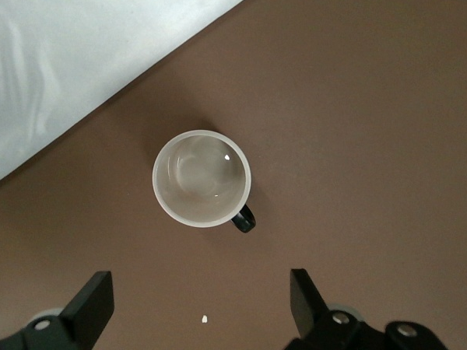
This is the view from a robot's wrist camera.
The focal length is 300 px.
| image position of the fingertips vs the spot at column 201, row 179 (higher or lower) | lower |
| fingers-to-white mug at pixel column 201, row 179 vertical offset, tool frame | 1.7 centimetres up |
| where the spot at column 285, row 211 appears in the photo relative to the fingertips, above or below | above |
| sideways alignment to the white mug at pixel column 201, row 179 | 1.3 centimetres left |
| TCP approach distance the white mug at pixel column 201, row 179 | 21.2 centimetres |
